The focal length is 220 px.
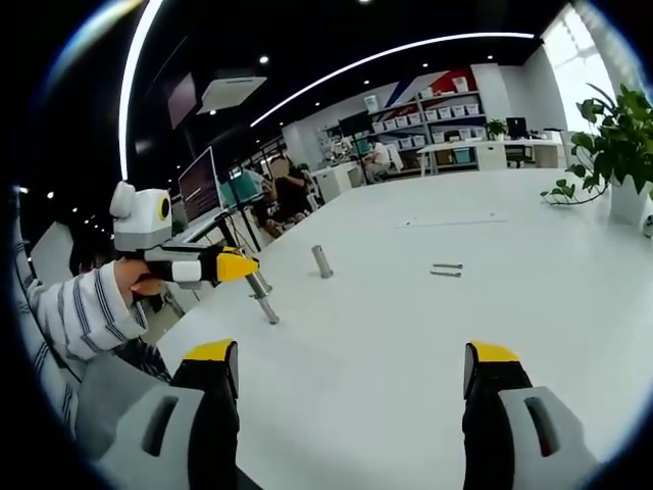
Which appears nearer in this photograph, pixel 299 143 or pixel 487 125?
pixel 487 125

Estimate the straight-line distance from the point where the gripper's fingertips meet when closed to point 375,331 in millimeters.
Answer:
153

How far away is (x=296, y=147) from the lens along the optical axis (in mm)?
5668

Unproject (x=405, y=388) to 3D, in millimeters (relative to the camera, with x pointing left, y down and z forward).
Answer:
(-65, 140, 179)

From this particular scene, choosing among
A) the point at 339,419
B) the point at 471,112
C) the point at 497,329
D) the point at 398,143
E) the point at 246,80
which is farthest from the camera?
the point at 398,143

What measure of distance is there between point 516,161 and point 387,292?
4.014 meters

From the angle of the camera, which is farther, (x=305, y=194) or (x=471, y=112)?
(x=471, y=112)

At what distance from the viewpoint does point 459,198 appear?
58.6 cm

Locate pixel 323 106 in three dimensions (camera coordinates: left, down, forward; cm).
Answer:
(47.5, -396.2, 503.0)

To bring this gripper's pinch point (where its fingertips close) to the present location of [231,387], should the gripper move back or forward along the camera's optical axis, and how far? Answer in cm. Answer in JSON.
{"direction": "back", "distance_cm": 3.0}

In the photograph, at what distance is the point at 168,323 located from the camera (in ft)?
6.628

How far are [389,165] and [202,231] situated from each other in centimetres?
400.8

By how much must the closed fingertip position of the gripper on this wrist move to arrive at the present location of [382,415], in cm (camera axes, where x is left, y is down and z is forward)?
(-3.5, 9.7, 3.4)

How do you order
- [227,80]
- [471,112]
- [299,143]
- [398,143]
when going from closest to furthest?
[227,80] < [471,112] < [398,143] < [299,143]

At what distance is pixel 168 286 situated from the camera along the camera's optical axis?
1.550 meters

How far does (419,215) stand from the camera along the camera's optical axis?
1.828ft

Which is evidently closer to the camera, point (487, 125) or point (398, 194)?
point (398, 194)

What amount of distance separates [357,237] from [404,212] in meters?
0.173

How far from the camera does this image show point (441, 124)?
3883 millimetres

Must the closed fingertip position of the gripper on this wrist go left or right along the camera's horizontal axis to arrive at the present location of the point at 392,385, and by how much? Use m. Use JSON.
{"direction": "right", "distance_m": 0.049}

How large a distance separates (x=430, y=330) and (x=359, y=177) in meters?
3.954

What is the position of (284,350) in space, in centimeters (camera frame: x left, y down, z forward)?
(8.2, 14.5, 27.9)

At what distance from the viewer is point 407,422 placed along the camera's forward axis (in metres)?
0.144

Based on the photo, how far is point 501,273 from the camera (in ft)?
0.871

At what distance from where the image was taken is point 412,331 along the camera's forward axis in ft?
0.804

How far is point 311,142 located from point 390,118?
2.335 m

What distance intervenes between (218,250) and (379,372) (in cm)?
22.6
